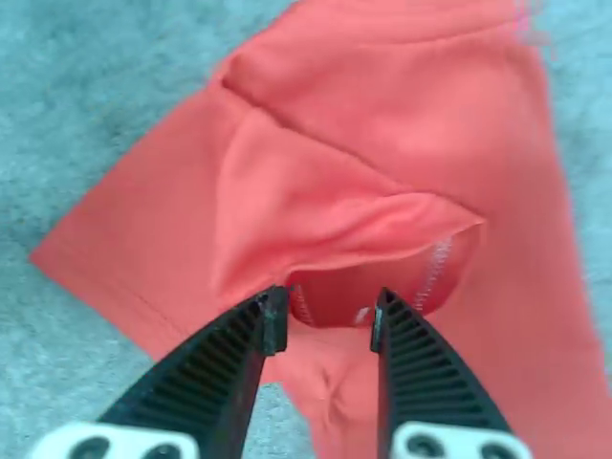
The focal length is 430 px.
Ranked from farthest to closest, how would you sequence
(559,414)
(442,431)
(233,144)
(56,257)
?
1. (559,414)
2. (56,257)
3. (233,144)
4. (442,431)

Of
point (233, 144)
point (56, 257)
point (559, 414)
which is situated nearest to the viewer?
point (233, 144)

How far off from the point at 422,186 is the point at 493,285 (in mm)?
58

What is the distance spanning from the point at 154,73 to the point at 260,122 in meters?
0.046

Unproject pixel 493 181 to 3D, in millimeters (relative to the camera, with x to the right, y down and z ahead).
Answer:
(73, -20, 177)

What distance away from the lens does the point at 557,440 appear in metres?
0.228

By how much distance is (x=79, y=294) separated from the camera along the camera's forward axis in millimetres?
191

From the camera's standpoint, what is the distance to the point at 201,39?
6.32 inches

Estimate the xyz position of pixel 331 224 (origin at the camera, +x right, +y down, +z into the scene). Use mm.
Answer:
(6, -2, 165)

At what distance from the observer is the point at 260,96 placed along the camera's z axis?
0.529ft

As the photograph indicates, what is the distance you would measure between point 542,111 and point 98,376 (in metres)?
0.229

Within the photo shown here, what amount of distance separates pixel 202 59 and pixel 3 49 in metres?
0.071

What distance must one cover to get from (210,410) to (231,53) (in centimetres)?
12.8

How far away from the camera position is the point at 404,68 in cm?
16.3

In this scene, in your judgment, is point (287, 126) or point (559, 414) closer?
point (287, 126)

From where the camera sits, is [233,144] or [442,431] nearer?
[442,431]

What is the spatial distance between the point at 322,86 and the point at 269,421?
0.164 metres

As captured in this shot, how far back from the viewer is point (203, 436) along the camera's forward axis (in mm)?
77

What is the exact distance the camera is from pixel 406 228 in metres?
0.166

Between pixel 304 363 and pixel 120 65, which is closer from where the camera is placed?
pixel 120 65

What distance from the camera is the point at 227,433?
81 millimetres

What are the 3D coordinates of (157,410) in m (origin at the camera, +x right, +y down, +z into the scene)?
(-0.030, 0.034, 0.082)

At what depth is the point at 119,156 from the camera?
172mm
